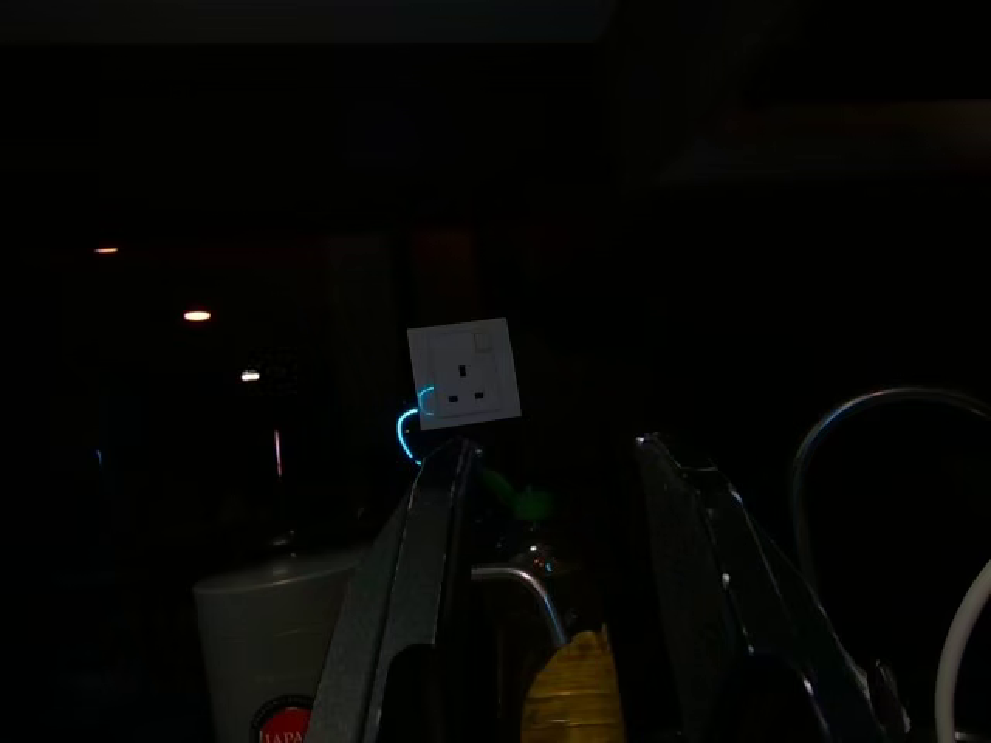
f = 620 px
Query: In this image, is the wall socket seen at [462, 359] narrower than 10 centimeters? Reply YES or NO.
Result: YES
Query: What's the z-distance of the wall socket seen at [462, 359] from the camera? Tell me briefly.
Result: Along the camera's viewing axis, the wall socket seen at [462, 359] is 520 millimeters out.
